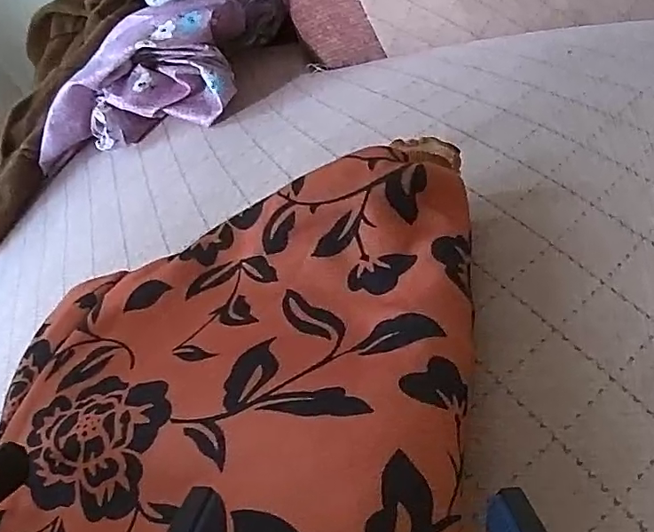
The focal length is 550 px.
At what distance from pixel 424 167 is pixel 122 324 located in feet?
0.534

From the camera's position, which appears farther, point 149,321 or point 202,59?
point 202,59

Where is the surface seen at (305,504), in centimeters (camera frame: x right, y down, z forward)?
(-0.7, 7.1, 15.1)

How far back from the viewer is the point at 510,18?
1.495 ft

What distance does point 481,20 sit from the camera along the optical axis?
1.532ft

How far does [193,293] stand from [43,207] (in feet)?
1.457

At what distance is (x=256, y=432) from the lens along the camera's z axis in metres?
0.178

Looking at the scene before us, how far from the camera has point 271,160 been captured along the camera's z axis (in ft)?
1.407

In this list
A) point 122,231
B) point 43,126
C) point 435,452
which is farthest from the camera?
point 43,126

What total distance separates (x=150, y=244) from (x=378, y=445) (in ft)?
1.005

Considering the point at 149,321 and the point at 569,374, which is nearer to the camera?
the point at 569,374

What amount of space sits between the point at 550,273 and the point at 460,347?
0.250 feet

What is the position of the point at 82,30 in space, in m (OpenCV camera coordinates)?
(-0.416, -0.414, 0.805)

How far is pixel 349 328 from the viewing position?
0.214 metres

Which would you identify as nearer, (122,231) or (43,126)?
(122,231)

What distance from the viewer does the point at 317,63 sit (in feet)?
1.879

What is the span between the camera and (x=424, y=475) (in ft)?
0.493

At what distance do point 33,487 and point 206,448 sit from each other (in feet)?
0.315

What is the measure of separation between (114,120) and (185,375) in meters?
0.416

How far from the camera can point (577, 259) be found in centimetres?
23.5

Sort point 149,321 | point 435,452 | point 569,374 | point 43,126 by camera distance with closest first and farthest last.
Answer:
point 435,452 < point 569,374 < point 149,321 < point 43,126

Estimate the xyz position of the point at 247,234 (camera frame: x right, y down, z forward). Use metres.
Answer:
(-0.038, -0.015, 0.261)

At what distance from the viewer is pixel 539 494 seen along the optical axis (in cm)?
17.0
